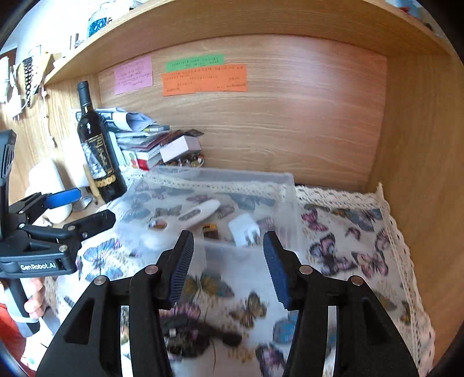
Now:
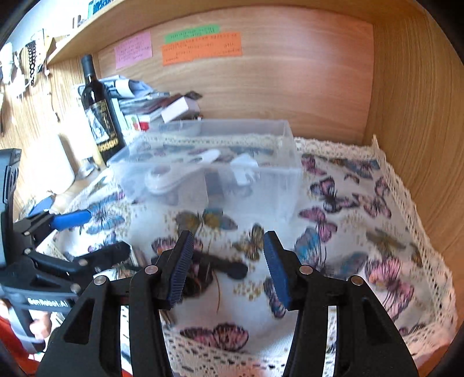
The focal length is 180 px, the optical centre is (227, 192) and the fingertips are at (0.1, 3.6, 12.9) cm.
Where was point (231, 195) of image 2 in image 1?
[229, 259]
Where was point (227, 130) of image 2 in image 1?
[227, 177]
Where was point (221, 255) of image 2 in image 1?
[217, 324]
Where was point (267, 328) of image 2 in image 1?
out of view
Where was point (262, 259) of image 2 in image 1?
[256, 327]
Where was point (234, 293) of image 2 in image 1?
[229, 357]
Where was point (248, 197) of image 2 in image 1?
[246, 261]
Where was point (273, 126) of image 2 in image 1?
[276, 178]
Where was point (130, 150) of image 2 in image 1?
[127, 188]
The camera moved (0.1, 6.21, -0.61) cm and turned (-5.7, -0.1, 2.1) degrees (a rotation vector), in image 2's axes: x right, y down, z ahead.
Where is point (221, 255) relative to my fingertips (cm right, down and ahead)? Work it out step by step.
In image 1: (217, 324)
Lens distortion: too large to triangulate
Depth ≈ 18.1 cm
Right of the camera ≈ -0.6 cm
Down from the camera ≈ 6.7 cm
Offset = (right, down, depth) - fingertips = (-0.6, 6.7, 18.1) - (0.1, 3.6, 12.9) = (-0.7, 3.1, 5.2) cm
Would closing now pinch that exact spot? no
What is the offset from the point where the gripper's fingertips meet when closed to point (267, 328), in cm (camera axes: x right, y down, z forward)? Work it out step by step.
In image 1: out of view, so can't triangulate
Depth ≈ 11.7 cm
Right of the camera ≈ 3.4 cm
Down from the camera ≈ 11.5 cm
Offset = (right, down, depth) - fingertips = (3.4, 11.5, 11.7) - (0.1, 3.6, 12.9) = (3.3, 7.9, -1.2) cm
Would closing now pinch that exact spot? no
